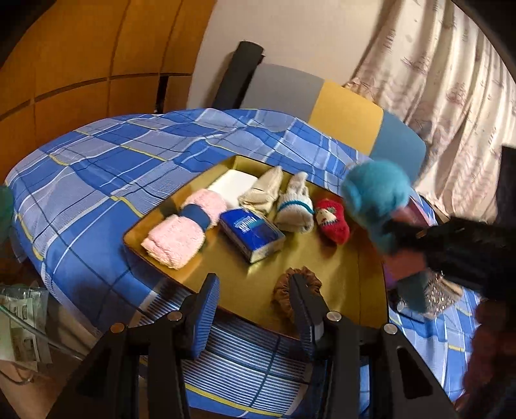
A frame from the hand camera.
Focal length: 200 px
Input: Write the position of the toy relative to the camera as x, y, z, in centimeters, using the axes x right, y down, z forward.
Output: 9.6, -2.0, 13.4
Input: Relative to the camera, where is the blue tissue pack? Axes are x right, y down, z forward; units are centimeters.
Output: -0.2, 1.0, 23.1
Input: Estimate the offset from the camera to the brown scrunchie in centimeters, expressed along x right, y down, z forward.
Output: 3.2, 7.0, 20.8
